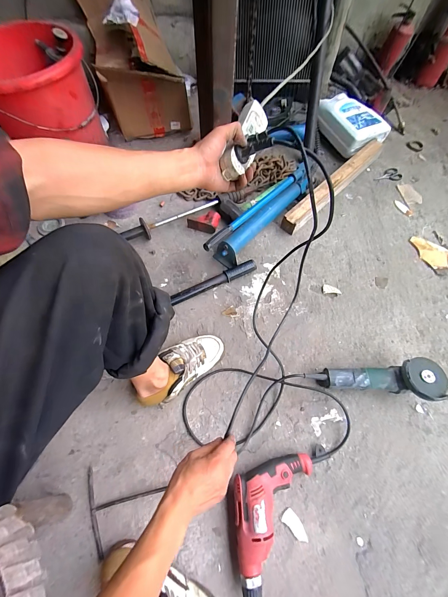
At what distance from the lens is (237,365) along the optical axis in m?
0.712

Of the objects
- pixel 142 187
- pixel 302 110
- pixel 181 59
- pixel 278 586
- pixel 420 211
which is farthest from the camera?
pixel 181 59

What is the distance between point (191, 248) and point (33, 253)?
608mm

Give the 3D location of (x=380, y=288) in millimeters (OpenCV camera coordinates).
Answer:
(502, -33, 815)

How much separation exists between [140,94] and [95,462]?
1.201 m

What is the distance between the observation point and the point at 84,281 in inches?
11.36

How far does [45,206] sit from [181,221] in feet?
2.126

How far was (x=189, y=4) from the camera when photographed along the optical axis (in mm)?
1046

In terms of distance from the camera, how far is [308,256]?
2.815 ft

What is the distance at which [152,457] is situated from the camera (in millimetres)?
622

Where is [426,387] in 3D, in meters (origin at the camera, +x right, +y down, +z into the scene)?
(0.483, 0.214, 0.607)

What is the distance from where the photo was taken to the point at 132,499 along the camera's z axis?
0.578 metres

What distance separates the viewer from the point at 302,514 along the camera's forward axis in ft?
1.920

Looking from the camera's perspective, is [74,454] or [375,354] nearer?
[74,454]

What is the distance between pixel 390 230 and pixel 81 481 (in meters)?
1.197

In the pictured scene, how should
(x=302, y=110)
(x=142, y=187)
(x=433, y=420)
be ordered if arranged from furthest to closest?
(x=302, y=110), (x=433, y=420), (x=142, y=187)

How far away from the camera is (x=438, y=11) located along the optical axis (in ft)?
3.512

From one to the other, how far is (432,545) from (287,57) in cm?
164.2

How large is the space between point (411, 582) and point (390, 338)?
1.760 ft

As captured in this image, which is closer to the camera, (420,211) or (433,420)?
(433,420)

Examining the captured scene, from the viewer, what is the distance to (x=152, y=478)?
0.599 m

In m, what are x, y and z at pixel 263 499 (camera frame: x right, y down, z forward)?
(0.083, 0.425, 0.538)
